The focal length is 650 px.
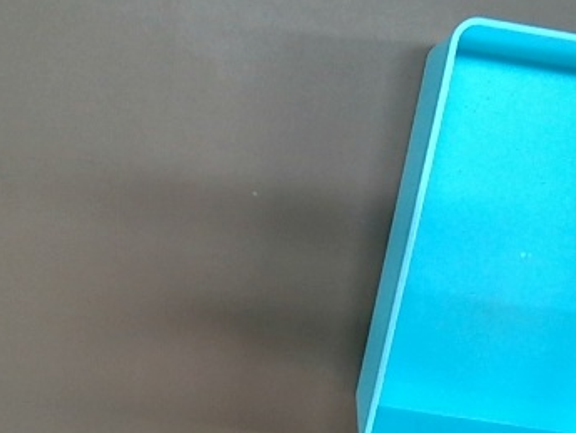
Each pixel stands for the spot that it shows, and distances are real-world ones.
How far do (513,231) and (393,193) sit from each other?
0.334 ft

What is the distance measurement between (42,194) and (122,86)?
0.110 m

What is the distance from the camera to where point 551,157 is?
0.513 m

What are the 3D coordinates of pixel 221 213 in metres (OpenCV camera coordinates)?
(-0.054, -0.002, 0.520)

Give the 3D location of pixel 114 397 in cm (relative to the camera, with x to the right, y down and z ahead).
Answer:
(-15.3, 15.9, 55.2)

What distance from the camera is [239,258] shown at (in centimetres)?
52.8

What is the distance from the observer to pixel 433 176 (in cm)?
51.6

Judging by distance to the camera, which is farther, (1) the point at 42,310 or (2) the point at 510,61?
(1) the point at 42,310

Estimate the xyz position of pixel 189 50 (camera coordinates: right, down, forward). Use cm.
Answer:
(-7.5, -12.4, 49.4)

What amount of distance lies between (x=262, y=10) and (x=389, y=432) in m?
0.343

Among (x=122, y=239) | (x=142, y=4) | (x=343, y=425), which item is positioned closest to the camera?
(x=142, y=4)

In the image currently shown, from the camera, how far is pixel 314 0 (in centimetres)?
48.9

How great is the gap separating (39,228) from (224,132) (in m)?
0.171

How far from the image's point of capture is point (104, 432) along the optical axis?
0.559 metres

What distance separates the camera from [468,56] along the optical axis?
495mm

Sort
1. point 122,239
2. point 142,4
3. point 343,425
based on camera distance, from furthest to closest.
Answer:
point 343,425 → point 122,239 → point 142,4

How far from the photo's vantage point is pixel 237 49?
19.46 inches

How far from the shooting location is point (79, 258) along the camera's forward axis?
0.525m

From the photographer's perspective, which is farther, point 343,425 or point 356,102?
point 343,425

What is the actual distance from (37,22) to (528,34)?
34.5cm

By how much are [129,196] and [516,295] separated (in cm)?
32.6

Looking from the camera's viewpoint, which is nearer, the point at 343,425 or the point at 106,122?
the point at 106,122

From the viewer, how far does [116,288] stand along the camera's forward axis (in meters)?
0.531
